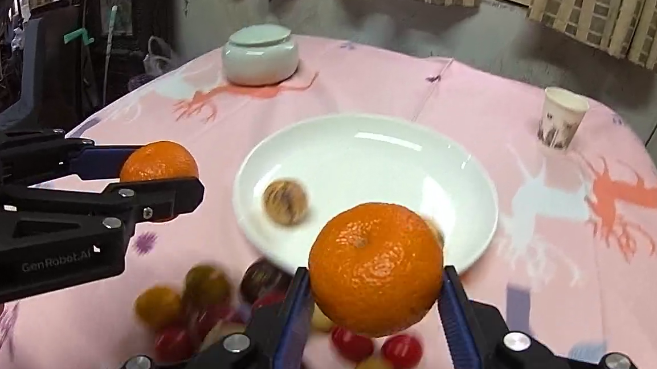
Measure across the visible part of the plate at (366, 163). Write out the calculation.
Actual span ≈ 25.6 cm
Edges: (232, 192), (496, 192)
Span in the image = 496 - 232 = 264 px
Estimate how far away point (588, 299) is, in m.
0.276
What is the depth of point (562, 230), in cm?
34.7
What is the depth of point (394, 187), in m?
0.375
